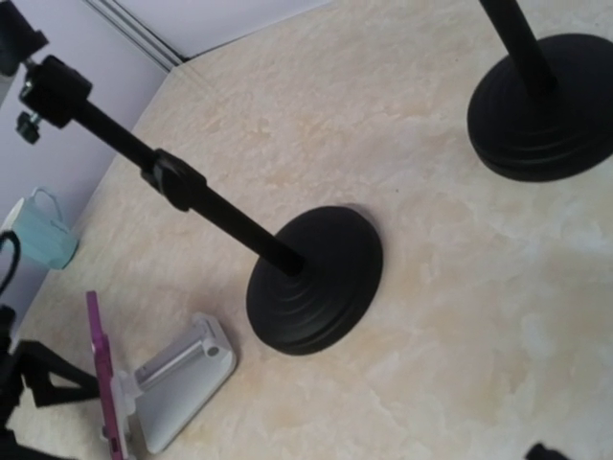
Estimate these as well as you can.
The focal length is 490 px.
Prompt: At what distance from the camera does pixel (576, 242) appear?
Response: Close to 0.233 m.

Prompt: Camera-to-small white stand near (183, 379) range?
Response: Roughly 0.385 m.

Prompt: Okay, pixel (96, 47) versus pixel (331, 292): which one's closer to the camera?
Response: It's pixel (331, 292).

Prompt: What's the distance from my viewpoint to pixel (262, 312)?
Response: 0.338 m, roughly.

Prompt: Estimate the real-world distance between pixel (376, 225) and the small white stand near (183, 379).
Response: About 0.200 m.

